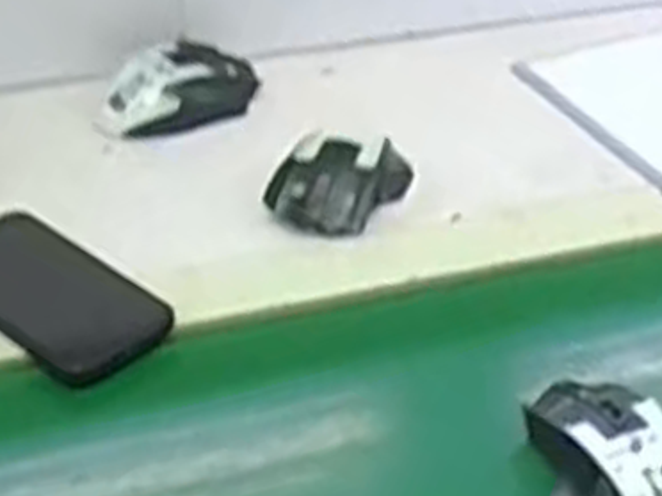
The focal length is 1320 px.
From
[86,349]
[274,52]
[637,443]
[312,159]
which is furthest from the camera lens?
[274,52]

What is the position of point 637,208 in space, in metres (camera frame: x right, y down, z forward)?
(0.191, -0.025, 0.812)

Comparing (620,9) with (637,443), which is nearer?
(637,443)

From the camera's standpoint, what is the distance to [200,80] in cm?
86.5

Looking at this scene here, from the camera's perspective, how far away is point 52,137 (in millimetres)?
829

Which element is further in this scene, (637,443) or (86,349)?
(86,349)

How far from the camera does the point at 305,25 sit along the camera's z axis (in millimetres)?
905

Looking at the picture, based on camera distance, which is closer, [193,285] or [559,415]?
[559,415]

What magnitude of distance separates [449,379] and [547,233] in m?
0.117

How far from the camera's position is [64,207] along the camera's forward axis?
0.806 metres

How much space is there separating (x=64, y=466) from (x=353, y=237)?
0.726 feet

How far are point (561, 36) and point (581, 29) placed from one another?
0.016m

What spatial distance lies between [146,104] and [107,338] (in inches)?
8.20

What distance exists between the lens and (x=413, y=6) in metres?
0.929

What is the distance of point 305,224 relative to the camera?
77.5 cm

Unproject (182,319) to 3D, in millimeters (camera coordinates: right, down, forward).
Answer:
(-79, 38, 712)

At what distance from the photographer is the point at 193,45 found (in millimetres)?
870

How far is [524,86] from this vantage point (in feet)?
3.027

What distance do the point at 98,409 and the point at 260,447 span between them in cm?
8.5

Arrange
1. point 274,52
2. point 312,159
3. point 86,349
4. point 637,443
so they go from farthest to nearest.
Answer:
point 274,52 > point 312,159 > point 86,349 > point 637,443

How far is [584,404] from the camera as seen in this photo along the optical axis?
64.4 cm

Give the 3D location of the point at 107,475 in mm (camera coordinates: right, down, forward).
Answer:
(-108, 110, 642)
